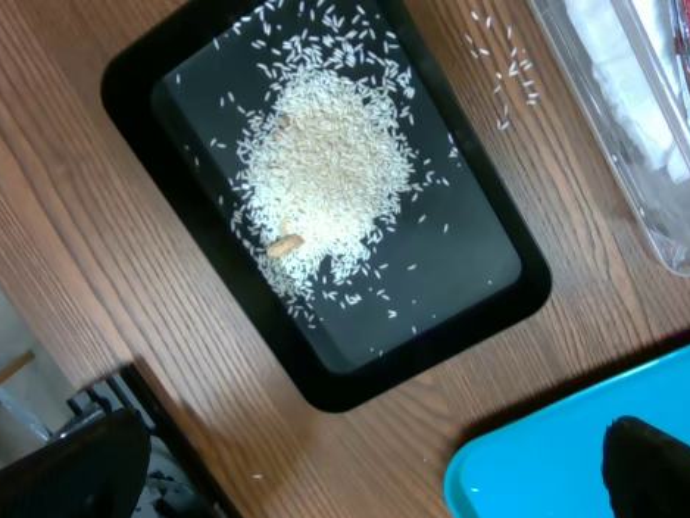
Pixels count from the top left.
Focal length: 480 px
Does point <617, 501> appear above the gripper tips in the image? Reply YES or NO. NO
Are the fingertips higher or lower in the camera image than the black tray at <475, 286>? lower
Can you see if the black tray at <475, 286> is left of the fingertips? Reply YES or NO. NO
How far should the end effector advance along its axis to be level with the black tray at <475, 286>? ~9in
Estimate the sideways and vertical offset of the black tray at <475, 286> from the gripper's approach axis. right 3in, down 4in
